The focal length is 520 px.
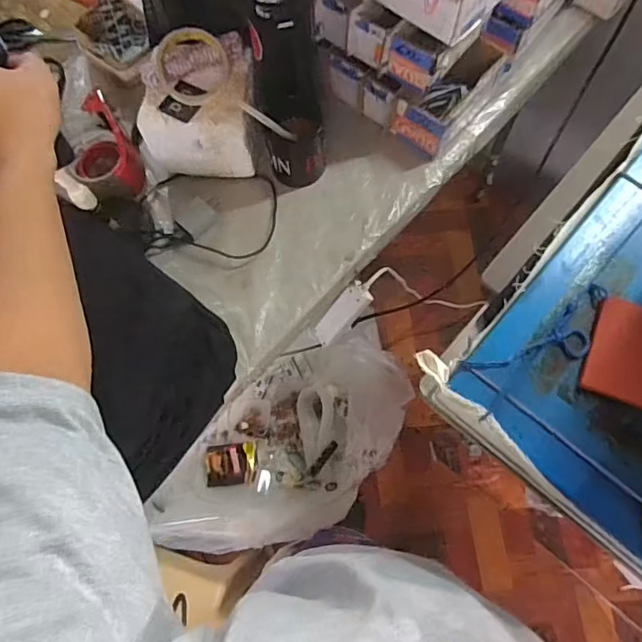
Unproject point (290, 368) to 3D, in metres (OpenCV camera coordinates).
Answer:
(-0.064, 0.099, 1.091)

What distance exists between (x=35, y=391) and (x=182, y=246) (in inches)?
18.51

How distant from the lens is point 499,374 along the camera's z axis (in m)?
0.48

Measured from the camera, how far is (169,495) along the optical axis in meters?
1.02

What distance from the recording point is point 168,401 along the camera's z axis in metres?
0.59

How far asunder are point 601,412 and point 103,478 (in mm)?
407

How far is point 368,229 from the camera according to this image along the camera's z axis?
743 mm

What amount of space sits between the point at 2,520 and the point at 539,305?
45.3 centimetres

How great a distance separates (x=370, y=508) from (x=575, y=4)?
1.15 m

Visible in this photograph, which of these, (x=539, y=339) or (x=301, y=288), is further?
(x=301, y=288)

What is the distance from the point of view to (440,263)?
1.59 metres

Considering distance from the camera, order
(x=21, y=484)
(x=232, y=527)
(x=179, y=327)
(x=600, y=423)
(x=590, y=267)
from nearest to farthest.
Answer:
(x=21, y=484), (x=600, y=423), (x=590, y=267), (x=179, y=327), (x=232, y=527)

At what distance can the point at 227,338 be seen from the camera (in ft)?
2.21

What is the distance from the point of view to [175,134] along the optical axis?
703mm

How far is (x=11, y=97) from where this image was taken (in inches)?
16.09

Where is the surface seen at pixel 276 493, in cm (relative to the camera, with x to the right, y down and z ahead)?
(-8.3, 32.5, 99.1)

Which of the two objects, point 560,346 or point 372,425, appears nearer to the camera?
point 560,346

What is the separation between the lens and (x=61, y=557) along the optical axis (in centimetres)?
21.6

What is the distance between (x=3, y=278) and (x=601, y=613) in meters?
1.46

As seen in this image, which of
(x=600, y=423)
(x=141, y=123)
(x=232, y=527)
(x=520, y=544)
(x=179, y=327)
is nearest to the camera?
(x=600, y=423)

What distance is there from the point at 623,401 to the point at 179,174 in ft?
2.16

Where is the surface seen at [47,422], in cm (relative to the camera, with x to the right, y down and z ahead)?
(-15.0, 5.6, 28.8)

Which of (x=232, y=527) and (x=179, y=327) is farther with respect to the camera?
(x=232, y=527)
